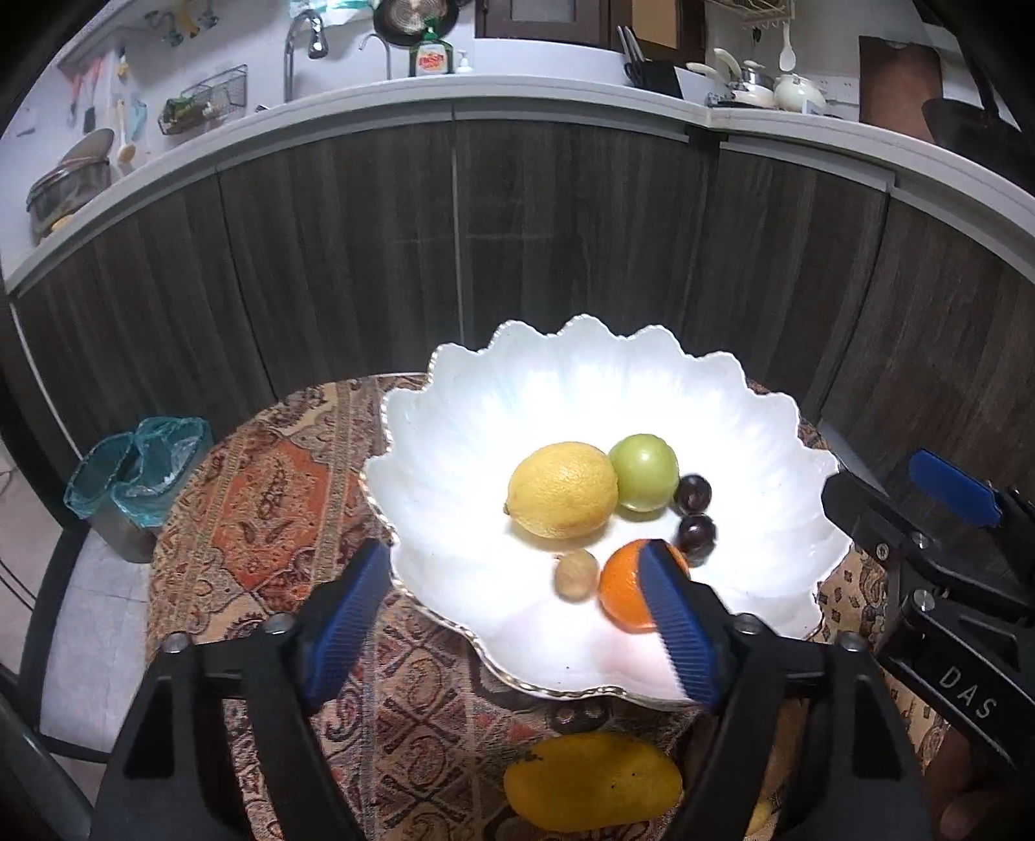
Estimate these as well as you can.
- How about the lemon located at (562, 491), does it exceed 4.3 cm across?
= yes
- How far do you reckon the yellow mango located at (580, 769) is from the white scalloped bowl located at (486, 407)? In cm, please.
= 23.7
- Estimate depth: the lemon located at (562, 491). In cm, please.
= 19.9
